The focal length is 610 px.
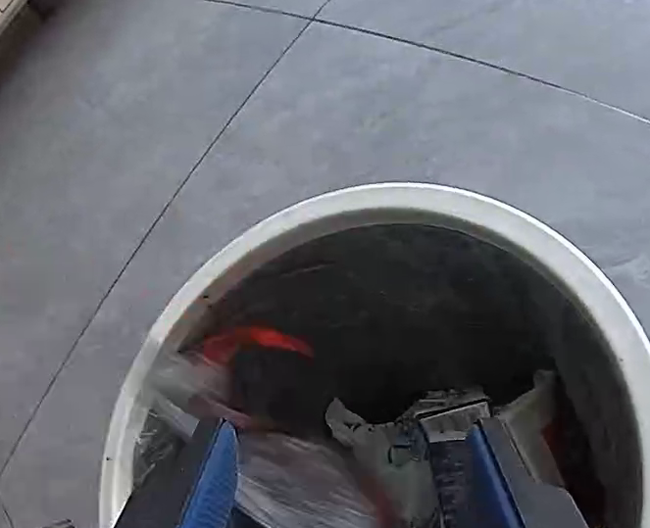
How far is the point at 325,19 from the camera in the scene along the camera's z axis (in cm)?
77.4

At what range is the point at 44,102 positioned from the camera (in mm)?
1149

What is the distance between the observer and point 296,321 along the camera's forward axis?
0.307 m

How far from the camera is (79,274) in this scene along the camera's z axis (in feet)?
2.652

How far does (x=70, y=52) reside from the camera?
3.922 feet

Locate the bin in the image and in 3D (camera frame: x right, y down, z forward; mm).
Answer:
[636, 342], at (102, 25, 178)

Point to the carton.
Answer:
[448,432]

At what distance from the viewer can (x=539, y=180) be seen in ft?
1.693

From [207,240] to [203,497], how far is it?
0.620 meters

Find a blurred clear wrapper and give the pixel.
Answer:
(313,509)

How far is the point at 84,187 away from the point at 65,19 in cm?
69.5

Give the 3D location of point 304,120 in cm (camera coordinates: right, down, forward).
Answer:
(-2.5, -16.9, 70.2)

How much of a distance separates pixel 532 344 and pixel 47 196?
91.5 cm

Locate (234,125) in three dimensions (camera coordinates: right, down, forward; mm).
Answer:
(-118, -179, 766)

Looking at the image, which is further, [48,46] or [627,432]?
[48,46]

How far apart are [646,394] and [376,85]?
557 mm

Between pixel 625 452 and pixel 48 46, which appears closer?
pixel 625 452

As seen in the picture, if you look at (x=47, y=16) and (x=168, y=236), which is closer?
(x=168, y=236)

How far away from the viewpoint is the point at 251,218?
2.218 feet

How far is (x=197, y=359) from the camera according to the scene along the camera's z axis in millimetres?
293
